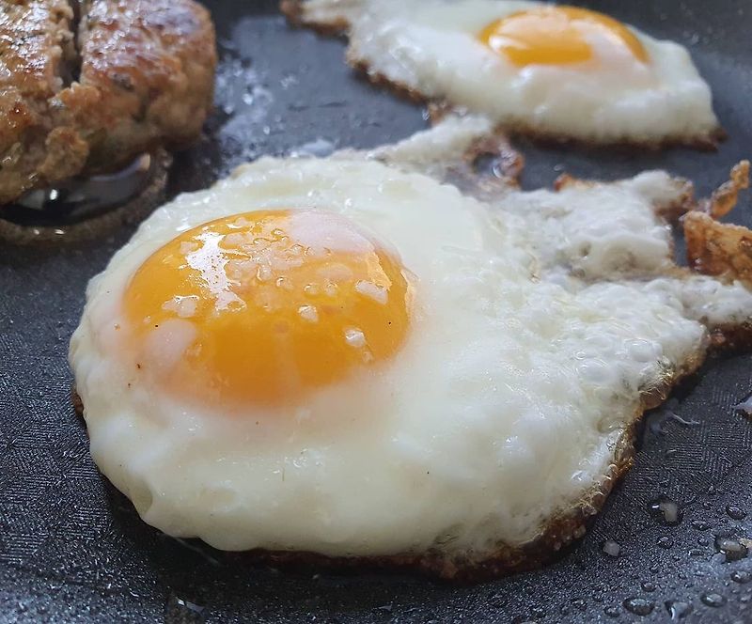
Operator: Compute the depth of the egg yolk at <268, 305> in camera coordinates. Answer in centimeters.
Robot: 16.8 cm
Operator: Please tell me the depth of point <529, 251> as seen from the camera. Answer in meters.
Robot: 0.205 m
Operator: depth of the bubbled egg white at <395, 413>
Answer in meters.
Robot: 0.166 m
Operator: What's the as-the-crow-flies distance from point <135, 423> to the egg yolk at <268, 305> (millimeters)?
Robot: 25 mm
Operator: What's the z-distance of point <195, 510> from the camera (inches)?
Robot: 6.4 in
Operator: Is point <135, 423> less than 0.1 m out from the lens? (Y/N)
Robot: N
